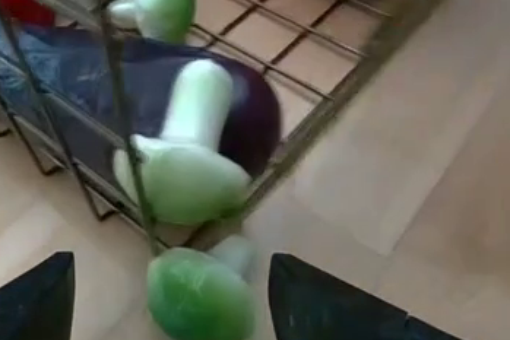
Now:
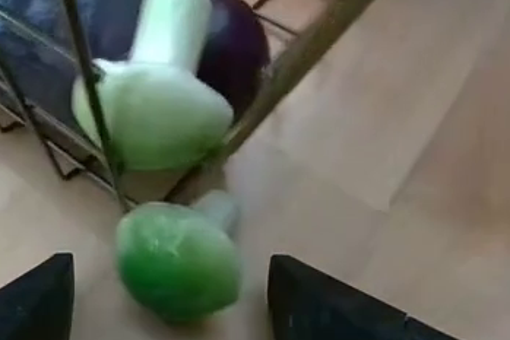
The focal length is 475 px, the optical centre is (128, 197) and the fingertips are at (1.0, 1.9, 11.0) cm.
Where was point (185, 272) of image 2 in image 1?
[205, 309]
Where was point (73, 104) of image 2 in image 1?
[114, 167]
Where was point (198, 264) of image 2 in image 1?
[217, 303]
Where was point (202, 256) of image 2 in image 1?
[220, 295]
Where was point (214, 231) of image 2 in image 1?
[231, 275]
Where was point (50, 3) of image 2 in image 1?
[94, 75]
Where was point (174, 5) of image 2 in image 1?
[201, 90]
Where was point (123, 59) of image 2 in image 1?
[157, 134]
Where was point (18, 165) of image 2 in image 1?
[59, 204]
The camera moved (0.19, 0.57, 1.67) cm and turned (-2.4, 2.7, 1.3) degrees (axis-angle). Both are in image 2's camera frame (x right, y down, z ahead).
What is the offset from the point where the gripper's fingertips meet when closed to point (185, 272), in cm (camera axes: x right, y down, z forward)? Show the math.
Same point in image 1: (205, 309)
Lens distortion: small
With the camera's turn undone = (205, 309) rotated by (2.4, -2.7, -1.3) degrees = (184, 286)
Disparity in y = 286 - 272 = 14 px
Pixels from centre = 286 - 197 = 89 px
Depth = (focal length * move down - pixels from centre * move ahead) / disparity = (475 * 0.57 - 89 * 1.67) / 14 = (270.75 - 148.63) / 14 = 122.12 / 14 = 8.7 cm
Right of the camera = (x - centre x) * depth / focal length = (185 - 128) * 8.7 / 475 = 1.0 cm
Down from the camera = (y - centre y) * depth / focal length = (272 - 197) * 8.7 / 475 = 1.4 cm
Offset = (right, down, depth) - fingertips = (1.0, 1.4, 8.7) - (1.0, 1.9, 11.0) = (0.0, -0.5, -2.3) cm
Would the fingertips close on that exact spot? maybe
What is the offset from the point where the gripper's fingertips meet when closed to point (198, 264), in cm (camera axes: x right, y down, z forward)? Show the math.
Same point in image 1: (217, 303)
Lens distortion: small
With the camera's turn undone = (217, 303) rotated by (2.4, -2.7, -1.3) degrees = (195, 280)
Disparity in y = 280 - 264 = 16 px
Pixels from centre = 280 - 197 = 83 px
Depth = (focal length * move down - pixels from centre * move ahead) / disparity = (475 * 0.57 - 83 * 1.67) / 16 = (270.75 - 138.61) / 16 = 132.14 / 16 = 8.3 cm
Right of the camera = (x - centre x) * depth / focal length = (198 - 128) * 8.3 / 475 = 1.2 cm
Down from the camera = (y - centre y) * depth / focal length = (264 - 197) * 8.3 / 475 = 1.2 cm
Offset = (right, down, depth) - fingertips = (1.2, 1.2, 8.3) - (1.0, 1.9, 11.0) = (0.2, -0.7, -2.7) cm
Would the fingertips close on that exact spot? maybe
